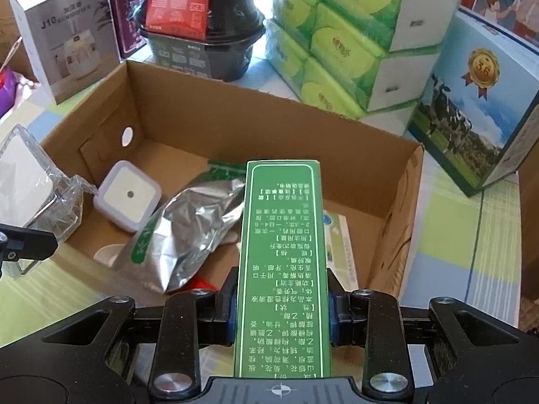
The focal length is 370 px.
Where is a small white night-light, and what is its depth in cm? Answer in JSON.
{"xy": [127, 201], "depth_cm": 36.4}
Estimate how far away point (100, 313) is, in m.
0.080
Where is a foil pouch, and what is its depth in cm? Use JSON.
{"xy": [179, 232], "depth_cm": 34.1}
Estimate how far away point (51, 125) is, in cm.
48.5
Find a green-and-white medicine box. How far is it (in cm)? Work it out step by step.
Pixel: (278, 266)
Opposite edges: (240, 268), (327, 270)
Apparent size = √((327 - 240)² + (270 - 268)²) = 87 px
Actual size ≈ 2.7 cm
Depth = focal length × actual size / apparent size = 370 × 2.7 / 87 = 11.5 cm
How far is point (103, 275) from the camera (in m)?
0.258
